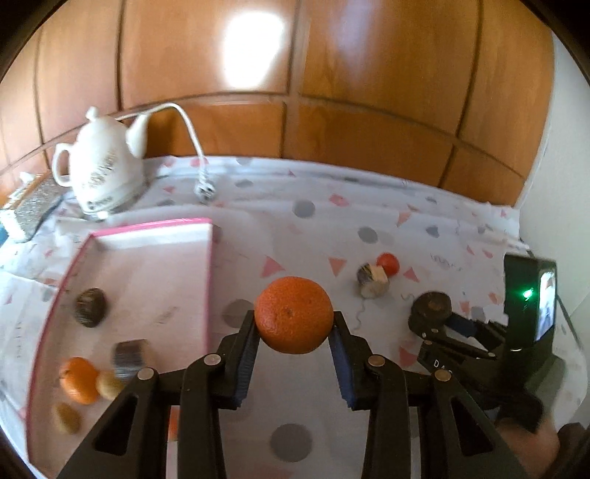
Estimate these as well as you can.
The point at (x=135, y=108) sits 32.0 centimeters from the camera.
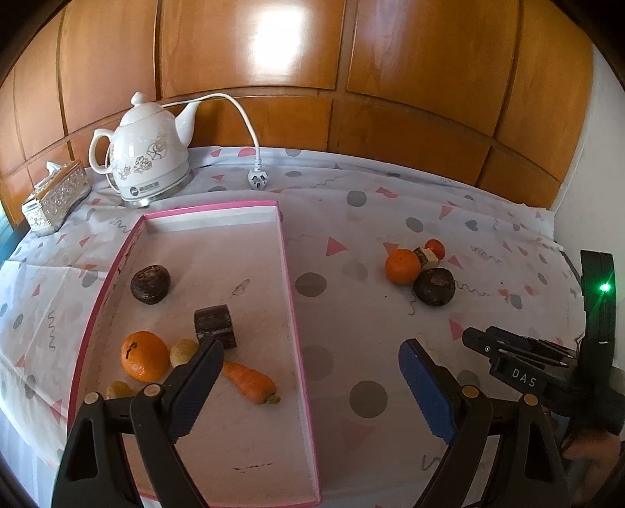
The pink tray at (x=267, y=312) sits 20.8 centimeters from the camera.
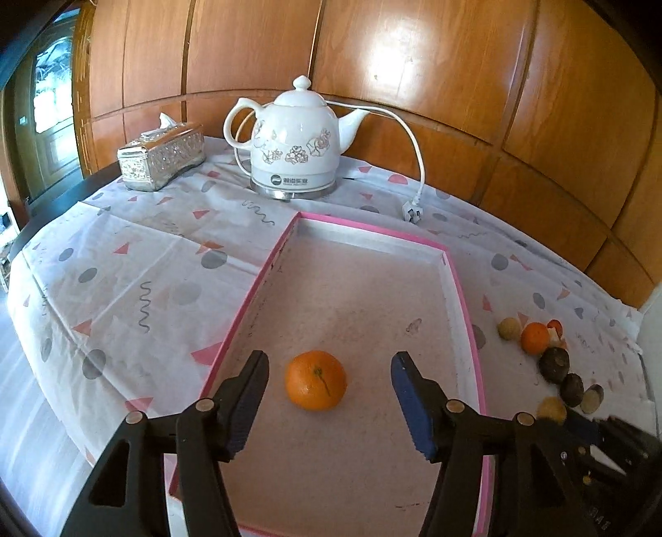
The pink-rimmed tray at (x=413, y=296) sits 25.6 centimeters from the camera.
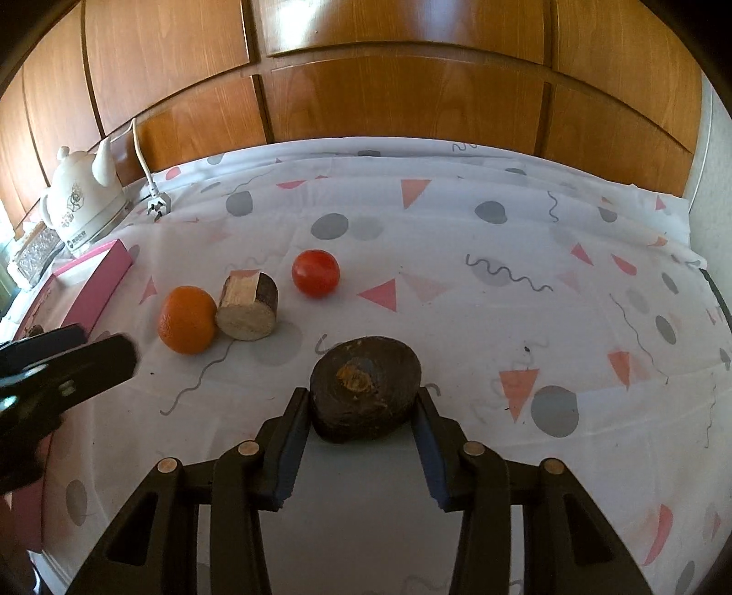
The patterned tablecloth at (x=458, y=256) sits 19.0 centimeters from the camera.
